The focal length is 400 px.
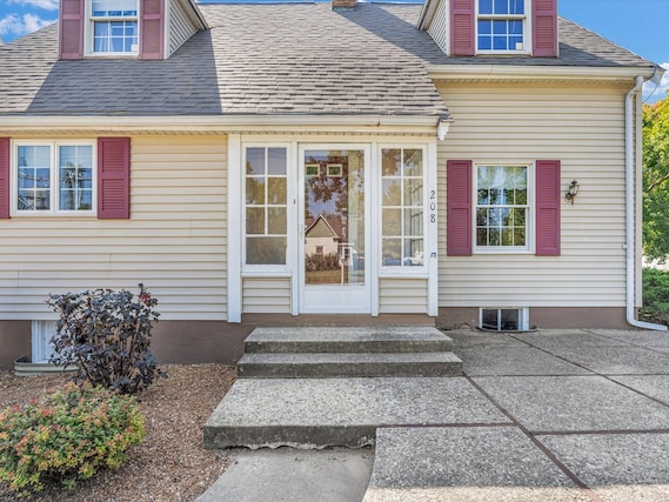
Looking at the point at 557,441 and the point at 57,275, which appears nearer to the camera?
the point at 557,441

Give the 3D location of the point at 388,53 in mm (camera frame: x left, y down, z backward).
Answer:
(-834, -3044, -6166)

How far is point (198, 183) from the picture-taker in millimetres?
4923

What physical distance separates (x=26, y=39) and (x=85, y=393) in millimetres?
6561

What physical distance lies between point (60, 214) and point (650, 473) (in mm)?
5963

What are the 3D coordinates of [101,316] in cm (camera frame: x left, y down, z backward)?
(216, 61, -374)

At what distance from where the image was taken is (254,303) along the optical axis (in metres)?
4.86

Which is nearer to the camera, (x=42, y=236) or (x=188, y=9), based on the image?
(x=42, y=236)

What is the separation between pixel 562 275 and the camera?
19.3 ft

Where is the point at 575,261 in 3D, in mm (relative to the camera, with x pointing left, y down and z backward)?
(-3560, 156, -5888)

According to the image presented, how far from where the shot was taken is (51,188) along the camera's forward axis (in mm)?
4921

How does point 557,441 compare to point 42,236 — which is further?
point 42,236

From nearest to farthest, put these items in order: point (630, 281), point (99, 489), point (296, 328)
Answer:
point (99, 489) < point (296, 328) < point (630, 281)

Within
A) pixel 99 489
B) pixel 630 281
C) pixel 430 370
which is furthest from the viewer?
pixel 630 281

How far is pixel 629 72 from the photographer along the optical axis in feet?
18.5

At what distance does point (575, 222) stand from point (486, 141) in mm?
1782

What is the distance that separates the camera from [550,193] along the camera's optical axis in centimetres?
584

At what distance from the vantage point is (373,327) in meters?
4.69

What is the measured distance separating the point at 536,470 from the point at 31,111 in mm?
5955

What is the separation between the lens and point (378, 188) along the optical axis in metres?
4.79

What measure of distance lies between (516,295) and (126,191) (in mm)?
5504

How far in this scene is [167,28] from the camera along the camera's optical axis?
19.8 feet

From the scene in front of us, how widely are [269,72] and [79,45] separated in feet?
9.82
